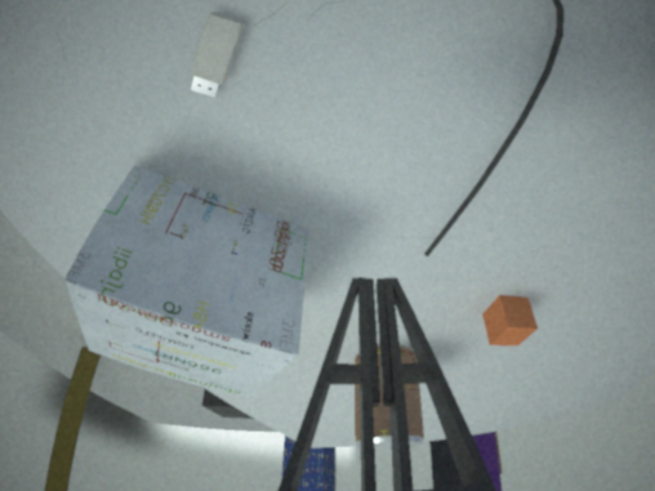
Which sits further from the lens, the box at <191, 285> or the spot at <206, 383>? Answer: The spot at <206, 383>
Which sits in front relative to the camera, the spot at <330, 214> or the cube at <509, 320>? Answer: The spot at <330, 214>
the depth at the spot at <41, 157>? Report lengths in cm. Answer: About 19.4 cm
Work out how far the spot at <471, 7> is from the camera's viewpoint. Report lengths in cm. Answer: About 12.7 cm
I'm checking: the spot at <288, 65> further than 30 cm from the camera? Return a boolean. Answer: False
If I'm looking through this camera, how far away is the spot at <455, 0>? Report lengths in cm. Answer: About 12.6 cm
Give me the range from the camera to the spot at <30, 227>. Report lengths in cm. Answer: About 24.9 cm
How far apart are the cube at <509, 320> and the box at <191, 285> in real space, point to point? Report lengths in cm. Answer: About 26.0 cm
